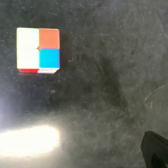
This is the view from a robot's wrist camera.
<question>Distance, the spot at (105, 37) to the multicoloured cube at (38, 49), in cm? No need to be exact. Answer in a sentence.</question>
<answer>The segment joining the spot at (105, 37) and the multicoloured cube at (38, 49) has a length of 13 cm.</answer>
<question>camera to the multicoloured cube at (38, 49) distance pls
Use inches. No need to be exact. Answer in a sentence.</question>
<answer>Seen from the camera, the multicoloured cube at (38, 49) lies at a depth of 7 in.</answer>
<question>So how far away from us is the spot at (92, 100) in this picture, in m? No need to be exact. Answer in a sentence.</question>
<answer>The spot at (92, 100) sits 0.25 m from the camera.</answer>
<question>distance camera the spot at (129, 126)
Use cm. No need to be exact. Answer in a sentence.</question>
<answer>The spot at (129, 126) is at a depth of 27 cm.</answer>
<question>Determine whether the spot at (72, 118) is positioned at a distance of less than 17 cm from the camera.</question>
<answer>no</answer>
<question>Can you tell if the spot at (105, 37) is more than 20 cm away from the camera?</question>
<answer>yes</answer>
